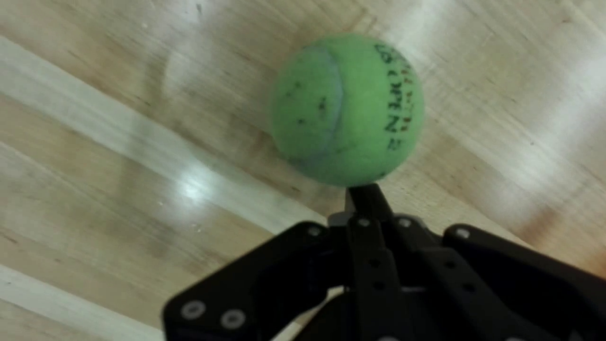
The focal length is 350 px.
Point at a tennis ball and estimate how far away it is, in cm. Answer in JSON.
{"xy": [348, 111], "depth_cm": 12.3}
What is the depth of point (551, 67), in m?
0.18
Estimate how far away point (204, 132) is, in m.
0.19
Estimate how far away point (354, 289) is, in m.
0.09
